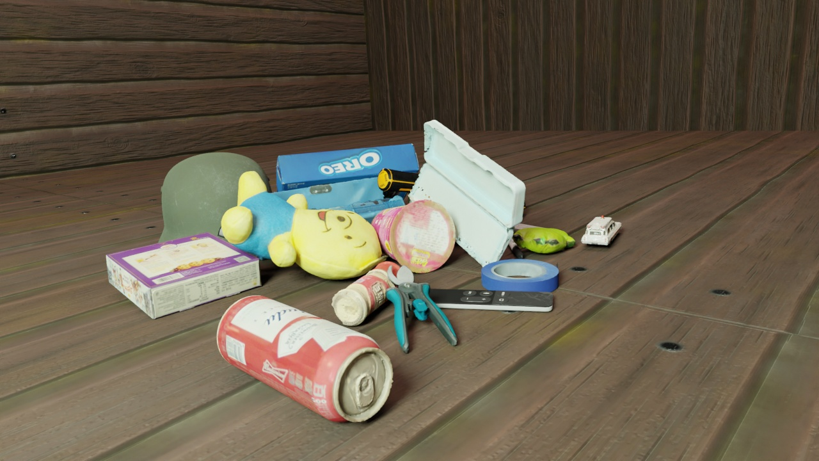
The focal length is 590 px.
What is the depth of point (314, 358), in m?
0.448
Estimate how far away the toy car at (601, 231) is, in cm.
87.3
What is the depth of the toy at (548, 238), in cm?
84.3
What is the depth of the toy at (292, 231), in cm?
77.8
